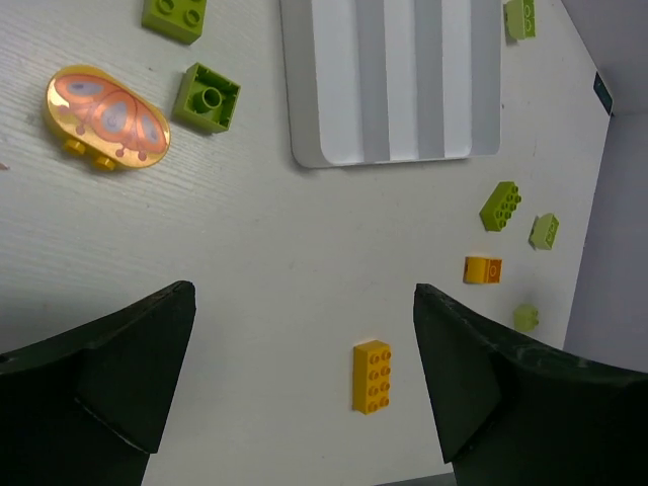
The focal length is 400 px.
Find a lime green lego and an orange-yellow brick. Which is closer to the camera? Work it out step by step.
Lime green lego: at (206, 101), depth ~ 26.2 cm
Orange-yellow brick: at (372, 356), depth ~ 37.5 cm
Compare the depths: 26.2 < 37.5
Closer: lime green lego
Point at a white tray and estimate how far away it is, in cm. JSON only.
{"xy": [354, 105], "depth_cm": 35.4}
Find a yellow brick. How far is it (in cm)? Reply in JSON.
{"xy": [480, 270], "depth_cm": 48.6}
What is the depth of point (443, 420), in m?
0.11
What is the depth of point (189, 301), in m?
0.15
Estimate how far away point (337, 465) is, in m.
0.39
